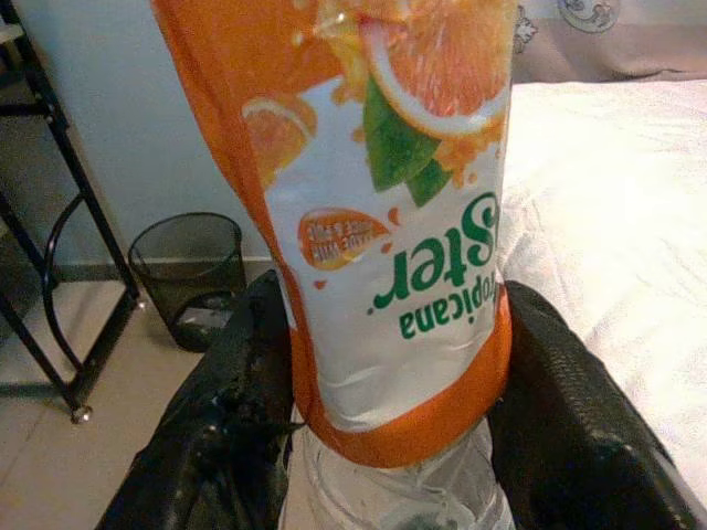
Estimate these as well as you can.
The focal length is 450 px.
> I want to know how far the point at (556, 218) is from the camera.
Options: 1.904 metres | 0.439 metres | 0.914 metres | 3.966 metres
0.439 metres
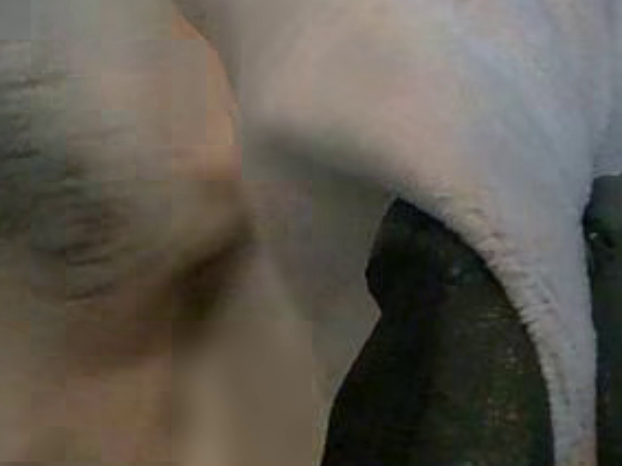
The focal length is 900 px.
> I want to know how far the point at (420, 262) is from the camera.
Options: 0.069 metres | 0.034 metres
0.069 metres
